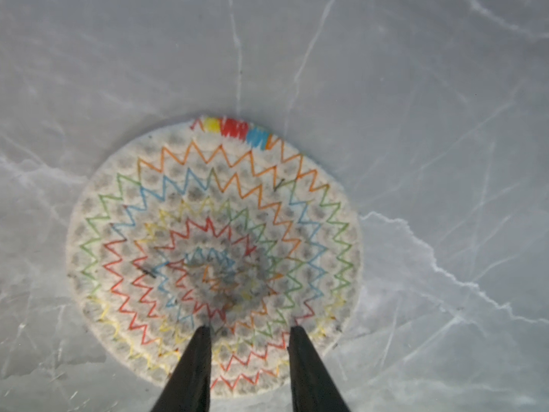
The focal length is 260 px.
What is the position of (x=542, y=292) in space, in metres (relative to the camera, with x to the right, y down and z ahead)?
(0.111, 0.033, 0.119)

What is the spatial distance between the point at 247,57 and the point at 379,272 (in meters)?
0.089

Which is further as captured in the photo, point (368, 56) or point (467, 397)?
point (467, 397)

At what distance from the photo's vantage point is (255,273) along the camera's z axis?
9.4 cm

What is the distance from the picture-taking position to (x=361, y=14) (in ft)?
0.264

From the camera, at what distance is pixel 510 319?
121mm

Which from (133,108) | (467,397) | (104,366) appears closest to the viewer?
(133,108)

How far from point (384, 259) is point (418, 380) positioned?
61 mm

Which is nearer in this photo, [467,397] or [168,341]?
[168,341]

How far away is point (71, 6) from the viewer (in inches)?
2.78

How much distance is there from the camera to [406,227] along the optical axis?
10.3 centimetres

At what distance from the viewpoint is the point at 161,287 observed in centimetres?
9.1

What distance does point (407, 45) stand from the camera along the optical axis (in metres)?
0.085

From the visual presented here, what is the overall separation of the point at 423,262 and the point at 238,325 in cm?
7.6

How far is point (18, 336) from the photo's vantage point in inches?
3.72

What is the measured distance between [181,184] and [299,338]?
2.40 inches

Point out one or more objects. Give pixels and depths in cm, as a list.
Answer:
- cream coaster (214,217): 8.6 cm
- desk (15,90): 7.4 cm

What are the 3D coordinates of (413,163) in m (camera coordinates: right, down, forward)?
(0.049, -0.014, 0.096)
